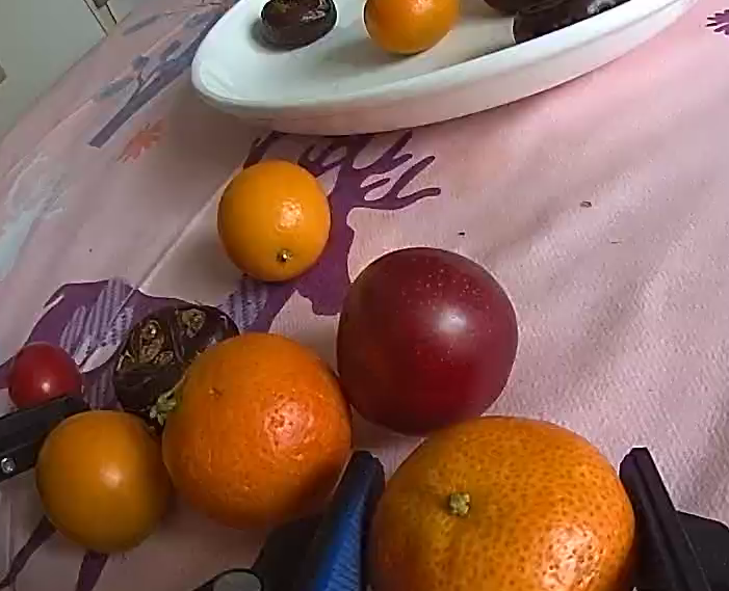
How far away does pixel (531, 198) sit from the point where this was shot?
Seen from the camera, pixel (531, 198) lies at a depth of 18.4 cm.

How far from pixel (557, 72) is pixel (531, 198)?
The direct distance between pixel (531, 198) and pixel (557, 72) works out to 4.3 cm.

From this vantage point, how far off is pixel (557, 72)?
Relative to the camera, pixel (557, 72) sits at a depth of 18.6 cm.

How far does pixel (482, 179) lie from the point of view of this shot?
In camera coordinates, pixel (482, 179) has a depth of 19.9 cm.

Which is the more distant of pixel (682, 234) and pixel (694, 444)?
Out of pixel (682, 234) and pixel (694, 444), the one further from the camera is pixel (682, 234).

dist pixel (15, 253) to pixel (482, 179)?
The vector from pixel (15, 253) to pixel (482, 179) has a length of 27.2 cm.

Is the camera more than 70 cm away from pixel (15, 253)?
No.

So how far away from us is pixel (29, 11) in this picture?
Seen from the camera, pixel (29, 11) lies at a depth of 121.2 cm.

